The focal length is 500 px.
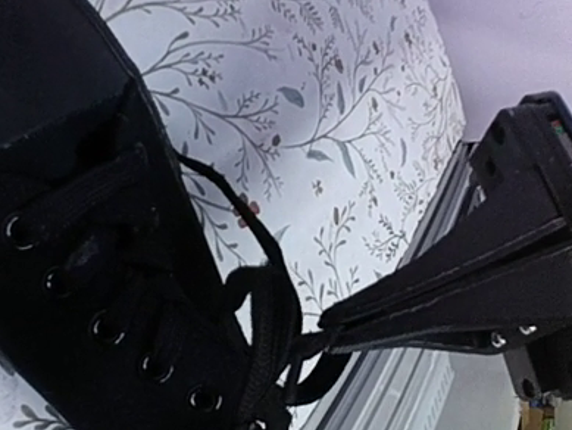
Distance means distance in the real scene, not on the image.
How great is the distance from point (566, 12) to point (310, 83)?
1.483ft

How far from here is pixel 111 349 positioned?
11.7cm

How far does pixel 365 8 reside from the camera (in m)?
0.394

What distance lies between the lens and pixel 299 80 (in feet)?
0.954

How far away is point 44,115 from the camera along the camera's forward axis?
0.352ft

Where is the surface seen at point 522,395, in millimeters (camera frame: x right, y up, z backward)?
(92, -69, -172)

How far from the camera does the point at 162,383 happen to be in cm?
12.3

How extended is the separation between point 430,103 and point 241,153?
0.326m

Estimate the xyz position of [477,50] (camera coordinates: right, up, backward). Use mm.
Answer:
(259, 215, -616)

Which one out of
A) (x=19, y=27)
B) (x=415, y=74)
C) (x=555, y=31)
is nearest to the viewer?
(x=19, y=27)

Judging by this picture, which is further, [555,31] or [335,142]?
[555,31]

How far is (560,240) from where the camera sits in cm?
13.4

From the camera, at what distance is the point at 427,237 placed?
0.448 meters

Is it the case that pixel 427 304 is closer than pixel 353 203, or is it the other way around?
pixel 427 304

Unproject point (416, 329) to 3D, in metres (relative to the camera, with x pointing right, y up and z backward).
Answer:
(0.038, -0.033, -0.139)

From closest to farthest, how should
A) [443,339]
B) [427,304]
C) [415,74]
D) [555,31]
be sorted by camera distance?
[427,304]
[443,339]
[415,74]
[555,31]

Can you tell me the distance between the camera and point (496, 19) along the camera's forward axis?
58.2cm

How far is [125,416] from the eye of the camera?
4.66 inches

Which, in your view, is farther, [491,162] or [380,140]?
[380,140]

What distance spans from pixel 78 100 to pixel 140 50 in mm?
86

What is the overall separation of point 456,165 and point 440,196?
9.9 centimetres

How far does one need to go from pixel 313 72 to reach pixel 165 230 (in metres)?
0.194

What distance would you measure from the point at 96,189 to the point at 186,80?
0.359 ft
